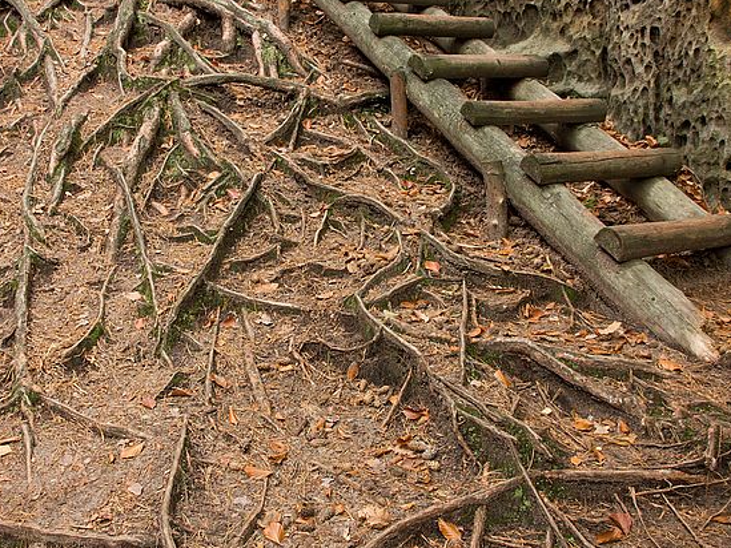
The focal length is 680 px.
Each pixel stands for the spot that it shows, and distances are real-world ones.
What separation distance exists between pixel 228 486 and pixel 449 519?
3.09ft

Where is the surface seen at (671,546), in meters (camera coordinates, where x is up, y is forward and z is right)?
(-1.05, 2.78, 1.16)

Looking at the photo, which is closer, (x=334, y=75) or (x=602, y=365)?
(x=602, y=365)

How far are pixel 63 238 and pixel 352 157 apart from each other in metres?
2.13

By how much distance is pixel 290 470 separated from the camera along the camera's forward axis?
3.06 meters

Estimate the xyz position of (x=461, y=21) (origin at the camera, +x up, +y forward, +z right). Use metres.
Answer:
(2.11, 5.81, 0.79)

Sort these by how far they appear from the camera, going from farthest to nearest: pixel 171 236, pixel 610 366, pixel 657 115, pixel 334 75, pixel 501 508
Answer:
pixel 334 75 > pixel 657 115 > pixel 171 236 > pixel 610 366 > pixel 501 508

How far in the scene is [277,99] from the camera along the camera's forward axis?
5456mm

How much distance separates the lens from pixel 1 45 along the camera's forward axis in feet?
18.5

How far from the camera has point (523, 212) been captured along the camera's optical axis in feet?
14.8

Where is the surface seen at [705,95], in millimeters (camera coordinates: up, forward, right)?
(1134, 4570, 2124)

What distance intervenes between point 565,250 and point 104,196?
2.98m

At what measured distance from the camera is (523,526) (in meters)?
2.85

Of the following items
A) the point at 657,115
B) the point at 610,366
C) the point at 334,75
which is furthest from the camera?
the point at 334,75

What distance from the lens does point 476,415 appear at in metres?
3.18

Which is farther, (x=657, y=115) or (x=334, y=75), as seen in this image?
(x=334, y=75)

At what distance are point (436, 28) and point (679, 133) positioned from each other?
2.07 m

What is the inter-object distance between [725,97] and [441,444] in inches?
114

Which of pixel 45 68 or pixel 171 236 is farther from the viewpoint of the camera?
pixel 45 68

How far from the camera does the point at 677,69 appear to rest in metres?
4.78

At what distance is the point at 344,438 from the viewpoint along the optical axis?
3.25 meters

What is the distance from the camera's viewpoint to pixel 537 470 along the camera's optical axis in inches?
117

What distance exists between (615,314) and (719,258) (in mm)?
885
